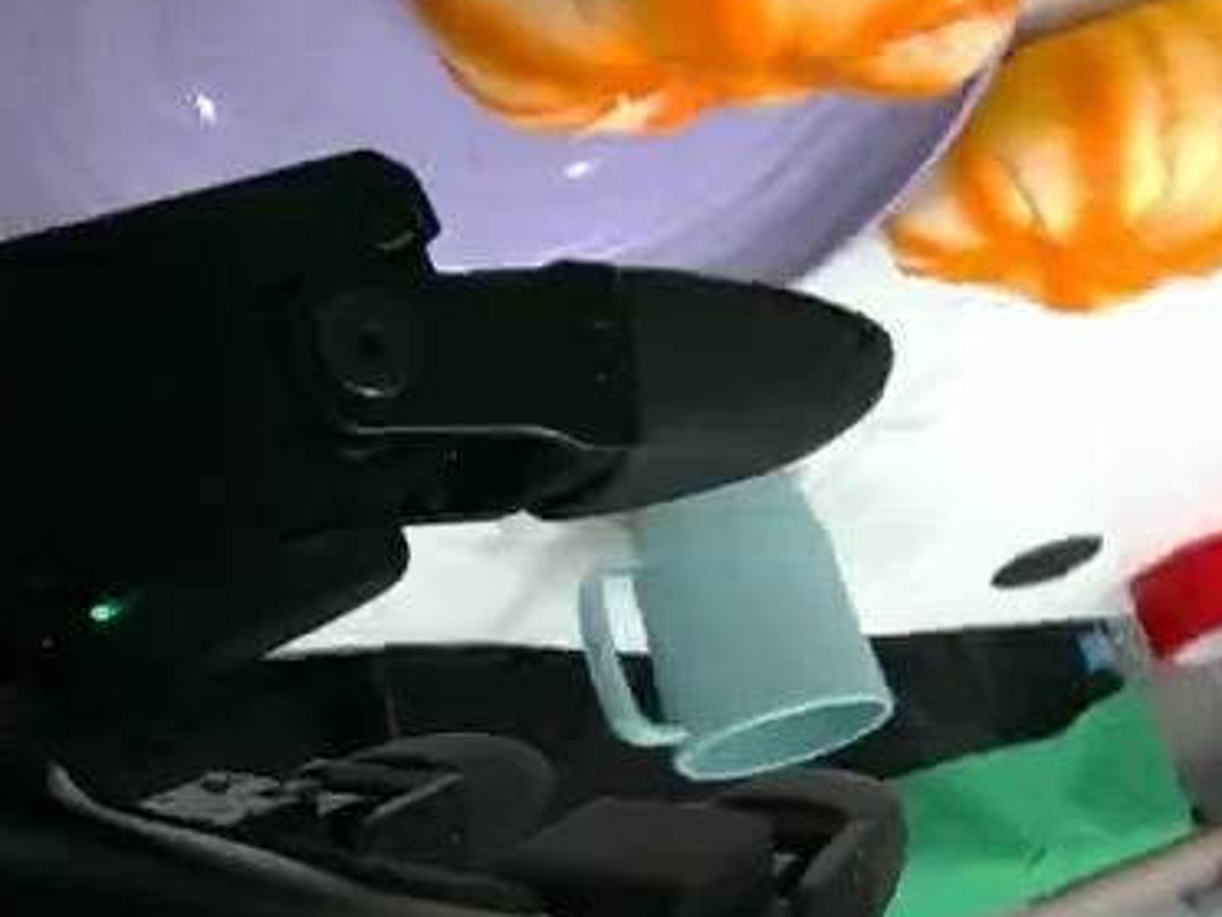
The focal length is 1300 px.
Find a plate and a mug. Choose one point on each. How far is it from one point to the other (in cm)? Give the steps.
Plate: at (156, 73), depth: about 23.7 cm
Mug: at (730, 635), depth: about 43.8 cm
Offset across the image: about 15.7 cm
Depth offset = 43.8 - 23.7 = 20.1 cm
Total distance = sqrt(offset across the image^2 + depth offset^2) = sqrt(15.7^2 + 20.1^2) = 25.5 cm
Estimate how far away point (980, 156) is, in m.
0.297
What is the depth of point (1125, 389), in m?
0.486
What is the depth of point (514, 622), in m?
0.541
